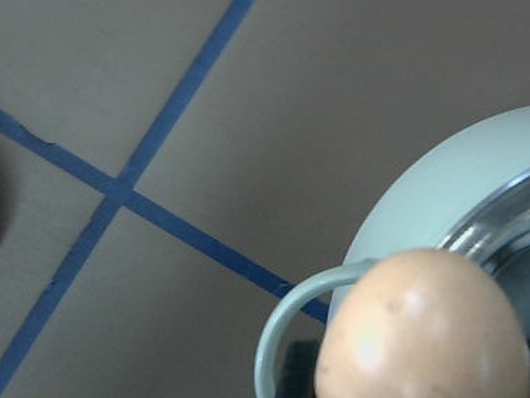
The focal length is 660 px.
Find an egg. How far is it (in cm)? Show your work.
Position in the image: (423, 388)
Edges: (317, 365), (529, 365)
Size in the image = 529 - 317 = 212 px
Real size: about 4.3 cm
Depth = focal length * real size / size in the image = 660 * 4.3 / 212 = 13.4 cm
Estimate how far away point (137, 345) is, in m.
0.354
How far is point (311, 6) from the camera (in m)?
0.348
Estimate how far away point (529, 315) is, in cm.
33.3
